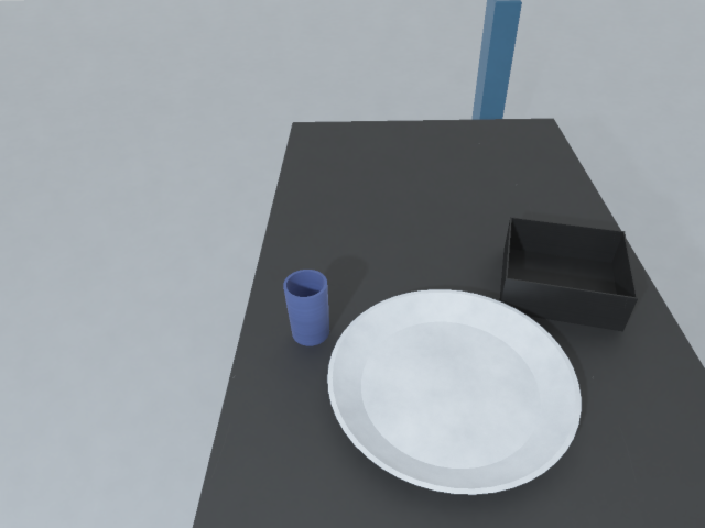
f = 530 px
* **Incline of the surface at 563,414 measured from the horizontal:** 35°
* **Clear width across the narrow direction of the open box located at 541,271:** 12 cm
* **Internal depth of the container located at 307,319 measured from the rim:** 8 cm
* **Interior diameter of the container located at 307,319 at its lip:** 4 cm
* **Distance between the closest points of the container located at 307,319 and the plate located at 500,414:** 2 cm
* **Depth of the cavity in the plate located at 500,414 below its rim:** 2 cm
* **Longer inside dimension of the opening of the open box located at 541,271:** 14 cm
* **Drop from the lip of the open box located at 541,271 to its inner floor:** 5 cm
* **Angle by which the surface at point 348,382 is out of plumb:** 56°
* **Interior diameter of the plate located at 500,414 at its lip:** 25 cm
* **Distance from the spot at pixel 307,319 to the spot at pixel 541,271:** 33 cm
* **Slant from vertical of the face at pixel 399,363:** 90°
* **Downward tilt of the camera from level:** 40°
